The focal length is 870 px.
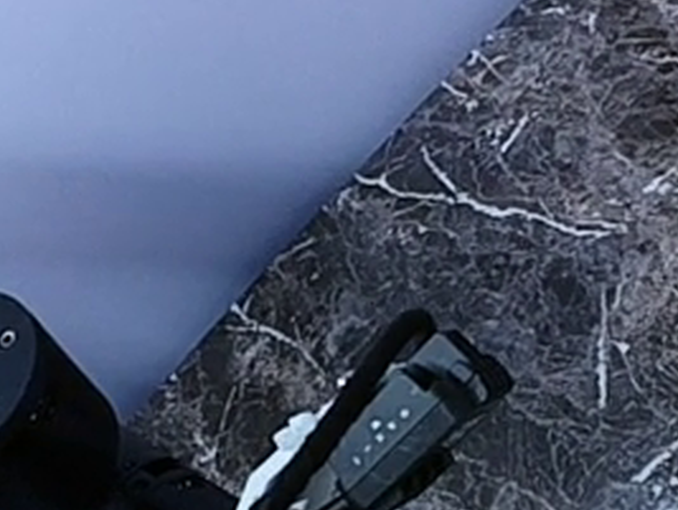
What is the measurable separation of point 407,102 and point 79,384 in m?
0.641

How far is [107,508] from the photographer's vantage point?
26.5 centimetres

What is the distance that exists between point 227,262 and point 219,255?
1.1 centimetres

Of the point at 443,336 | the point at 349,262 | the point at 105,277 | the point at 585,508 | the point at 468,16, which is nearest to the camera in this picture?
the point at 443,336

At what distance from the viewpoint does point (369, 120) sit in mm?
835

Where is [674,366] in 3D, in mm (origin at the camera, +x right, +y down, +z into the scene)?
(194, 61, 476)

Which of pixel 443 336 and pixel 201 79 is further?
pixel 201 79

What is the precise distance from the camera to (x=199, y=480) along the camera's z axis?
0.945ft

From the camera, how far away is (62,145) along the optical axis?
708 mm

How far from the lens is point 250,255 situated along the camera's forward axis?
0.826 m

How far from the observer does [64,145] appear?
709mm

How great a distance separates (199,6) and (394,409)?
22.44 inches

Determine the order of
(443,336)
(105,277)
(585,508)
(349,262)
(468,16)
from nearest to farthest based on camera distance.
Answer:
(443,336) < (585,508) < (349,262) < (105,277) < (468,16)

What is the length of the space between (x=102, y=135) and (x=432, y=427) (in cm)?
56.6

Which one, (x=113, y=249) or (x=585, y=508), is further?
(x=113, y=249)

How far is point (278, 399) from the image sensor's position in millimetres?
668

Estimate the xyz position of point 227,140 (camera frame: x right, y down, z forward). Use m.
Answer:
(-0.100, -0.104, 0.777)

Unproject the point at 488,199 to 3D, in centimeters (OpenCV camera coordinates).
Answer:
(11.4, -4.4, 66.0)

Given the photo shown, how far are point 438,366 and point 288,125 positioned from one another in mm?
595

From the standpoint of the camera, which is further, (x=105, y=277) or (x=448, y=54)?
(x=448, y=54)

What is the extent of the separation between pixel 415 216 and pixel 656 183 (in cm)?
20.4

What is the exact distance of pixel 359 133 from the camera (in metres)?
0.835

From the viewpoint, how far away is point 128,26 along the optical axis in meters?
0.699
